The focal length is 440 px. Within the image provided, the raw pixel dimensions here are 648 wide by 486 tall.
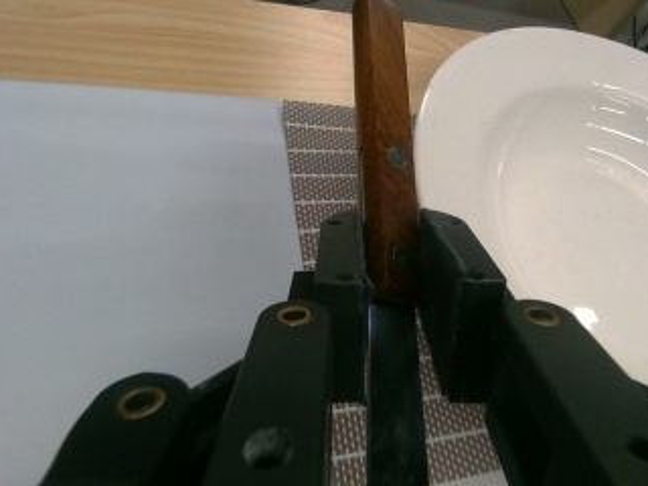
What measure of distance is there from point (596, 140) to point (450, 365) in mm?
183

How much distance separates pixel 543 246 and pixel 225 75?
170mm

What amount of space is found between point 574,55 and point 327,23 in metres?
0.137

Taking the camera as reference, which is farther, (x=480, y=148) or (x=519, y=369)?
(x=480, y=148)

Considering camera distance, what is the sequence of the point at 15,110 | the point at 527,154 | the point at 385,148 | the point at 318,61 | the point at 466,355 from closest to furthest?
the point at 466,355
the point at 385,148
the point at 15,110
the point at 527,154
the point at 318,61

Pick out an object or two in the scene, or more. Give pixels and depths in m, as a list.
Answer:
- white deep plate (602, 203): 0.197 m
- brown wooden handle (383, 142): 0.104 m

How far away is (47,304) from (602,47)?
25.7 centimetres

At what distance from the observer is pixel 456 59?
0.587 ft

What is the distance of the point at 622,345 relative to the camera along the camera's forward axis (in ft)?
0.534

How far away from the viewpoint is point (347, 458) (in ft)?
0.428

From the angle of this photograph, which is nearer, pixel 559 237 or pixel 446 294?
pixel 446 294

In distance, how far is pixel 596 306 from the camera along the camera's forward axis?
0.169 metres

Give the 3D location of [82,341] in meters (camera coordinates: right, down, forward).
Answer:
(-0.071, 0.029, 0.132)

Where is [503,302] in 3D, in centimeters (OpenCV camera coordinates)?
(3.1, 1.0, 7.5)

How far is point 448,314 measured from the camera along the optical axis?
8.0cm

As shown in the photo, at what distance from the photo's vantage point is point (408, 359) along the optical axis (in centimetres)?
8.5

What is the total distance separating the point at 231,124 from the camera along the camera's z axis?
7.19 inches

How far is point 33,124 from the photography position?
163 millimetres
